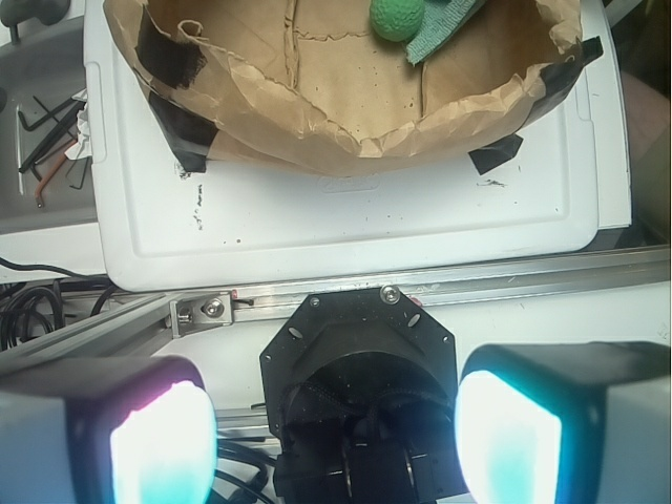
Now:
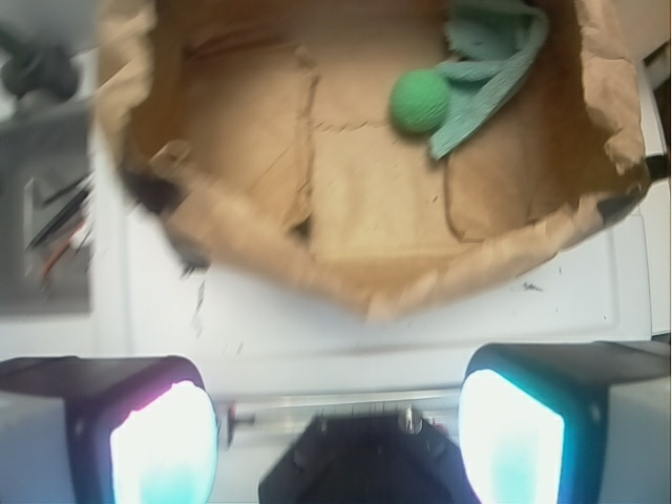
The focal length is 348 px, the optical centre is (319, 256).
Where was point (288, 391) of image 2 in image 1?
[284, 274]
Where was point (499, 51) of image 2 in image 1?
out of view
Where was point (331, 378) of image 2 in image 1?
[321, 262]
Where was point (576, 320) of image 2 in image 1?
[533, 212]
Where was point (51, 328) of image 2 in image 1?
[57, 231]
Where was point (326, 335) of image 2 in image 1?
[315, 225]
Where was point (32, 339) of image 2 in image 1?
[38, 244]
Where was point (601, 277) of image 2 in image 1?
[555, 175]
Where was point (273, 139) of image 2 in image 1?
[261, 47]
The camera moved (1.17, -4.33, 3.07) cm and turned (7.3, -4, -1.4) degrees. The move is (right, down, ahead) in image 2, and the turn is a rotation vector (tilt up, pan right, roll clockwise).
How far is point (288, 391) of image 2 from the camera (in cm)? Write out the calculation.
Match in image 1: (284, 274)
Lens distortion: small
With the camera's turn undone = (284, 274) rotated by (-7.3, 4, 1.4) degrees = (307, 318)
Shift in y = 318 - 391 = -73 px
Pixels from centre = 318 - 256 = 62 px
Depth = (focal length × move down - pixels from centre × move ahead) / shift = (348 × (-4.33) - 62 × 3.07) / (-73) = (-1506.84 - 190.34) / (-73) = -1697.18 / (-73) = 23.2 cm
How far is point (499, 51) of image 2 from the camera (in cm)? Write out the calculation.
Match in image 1: out of view, so can't triangulate
Depth ≈ 22.3 cm
